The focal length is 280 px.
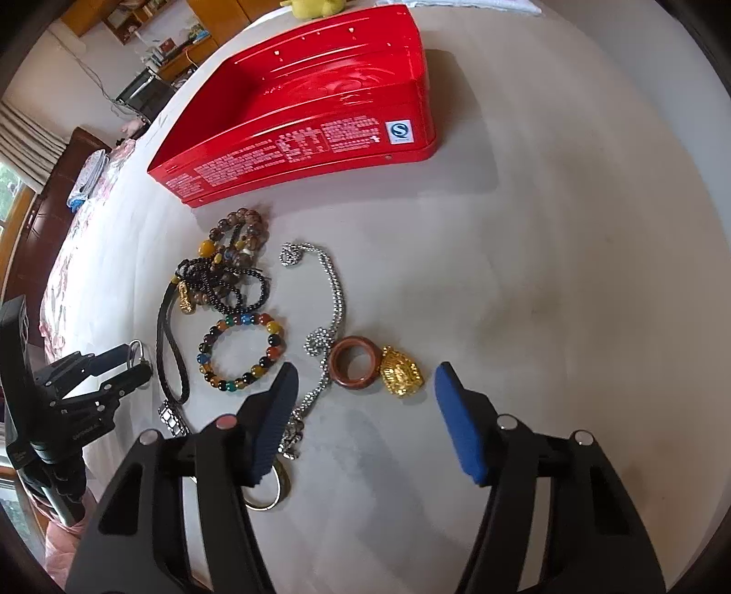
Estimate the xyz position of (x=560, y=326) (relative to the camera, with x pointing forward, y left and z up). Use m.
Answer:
(0.129, -0.108, -0.015)

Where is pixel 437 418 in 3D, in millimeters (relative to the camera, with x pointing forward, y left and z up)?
(133, -37, -62)

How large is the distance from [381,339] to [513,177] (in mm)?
141

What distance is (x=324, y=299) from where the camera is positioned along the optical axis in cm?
16.9

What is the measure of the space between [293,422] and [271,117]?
18.8 centimetres

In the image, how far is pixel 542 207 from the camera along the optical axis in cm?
15.0

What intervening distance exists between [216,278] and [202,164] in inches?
3.79

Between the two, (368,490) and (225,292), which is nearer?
(368,490)

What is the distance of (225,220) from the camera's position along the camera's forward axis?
0.20 metres

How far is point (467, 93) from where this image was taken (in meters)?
0.19

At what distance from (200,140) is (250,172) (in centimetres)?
13.0

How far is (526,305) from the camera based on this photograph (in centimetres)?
13.7

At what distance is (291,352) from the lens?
0.16m

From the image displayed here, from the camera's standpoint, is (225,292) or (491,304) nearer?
(491,304)

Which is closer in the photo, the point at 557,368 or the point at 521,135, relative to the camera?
the point at 557,368

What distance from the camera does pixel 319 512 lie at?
130 millimetres

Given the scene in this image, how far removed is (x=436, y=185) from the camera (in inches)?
6.80

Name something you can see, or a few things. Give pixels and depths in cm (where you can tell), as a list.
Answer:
- brown ring (339, 373)
- gold pendant (401, 375): 13.8 cm
- silver chain (336, 292)
- yellow plush toy (315, 5)
